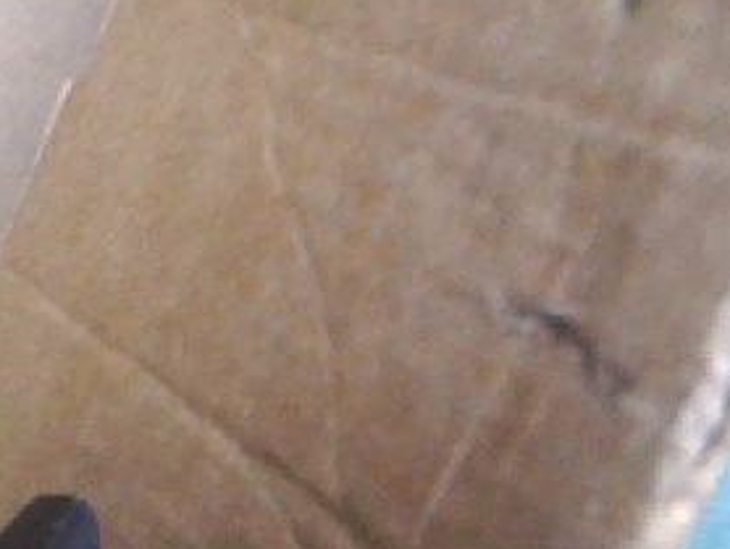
[request] What is the distance between the spot at pixel (x=437, y=403) and the creased wall seen at (x=445, y=258), measured point to point? Answer in a sentence.
[reply] From the spot at pixel (x=437, y=403) to the creased wall seen at (x=445, y=258) it is 12 mm.
[request] Estimate the distance that separates the spot at pixel (x=295, y=237) and the spot at pixel (x=358, y=334). Answer in a sentence.
[reply] The spot at pixel (x=295, y=237) and the spot at pixel (x=358, y=334) are 15 mm apart.
[request] how far apart the spot at pixel (x=256, y=124) and the spot at pixel (x=421, y=114)
Answer in a sentence.
[reply] The 3D distance between the spot at pixel (x=256, y=124) and the spot at pixel (x=421, y=114) comes to 25 mm.
[request] Need the closer of the spot at pixel (x=371, y=321) and the spot at pixel (x=256, y=124) to the camera. Answer in a sentence.
[reply] Between the spot at pixel (x=256, y=124) and the spot at pixel (x=371, y=321), the nearer to the camera turns out to be the spot at pixel (x=371, y=321).
[request] Please estimate how far the spot at pixel (x=371, y=321) lies from the spot at pixel (x=416, y=85). Answer in a sentence.
[reply] The straight-line distance between the spot at pixel (x=371, y=321) and the spot at pixel (x=416, y=85) is 22 mm.
